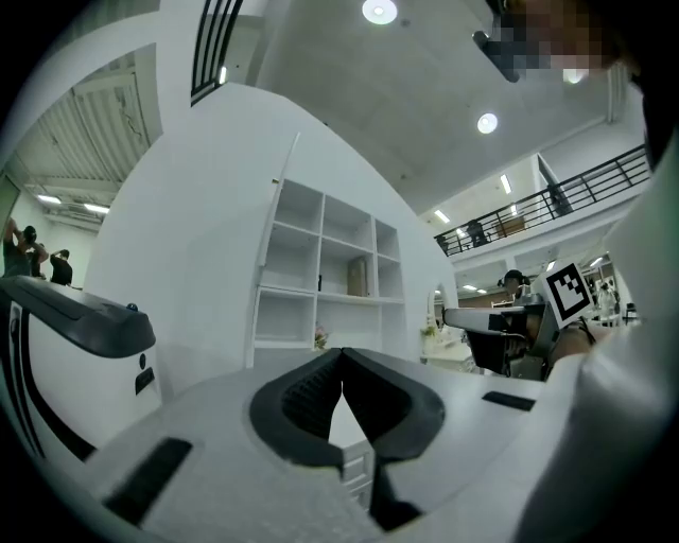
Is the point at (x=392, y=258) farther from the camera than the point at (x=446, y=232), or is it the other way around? point at (x=446, y=232)
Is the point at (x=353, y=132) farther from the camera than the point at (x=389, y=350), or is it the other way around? point at (x=353, y=132)
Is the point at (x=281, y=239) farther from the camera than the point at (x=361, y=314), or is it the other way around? point at (x=361, y=314)
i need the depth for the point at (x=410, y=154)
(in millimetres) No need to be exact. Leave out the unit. 4100
